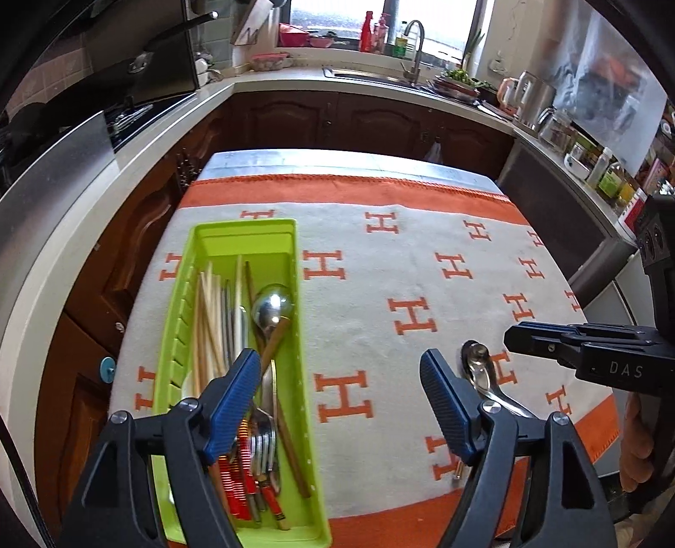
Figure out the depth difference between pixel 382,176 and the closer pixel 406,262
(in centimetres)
14.5 cm
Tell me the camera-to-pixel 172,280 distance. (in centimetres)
26.0 cm
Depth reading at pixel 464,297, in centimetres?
29.4 cm
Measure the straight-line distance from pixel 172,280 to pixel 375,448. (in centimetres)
27.2 cm
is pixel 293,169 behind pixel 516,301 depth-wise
yep
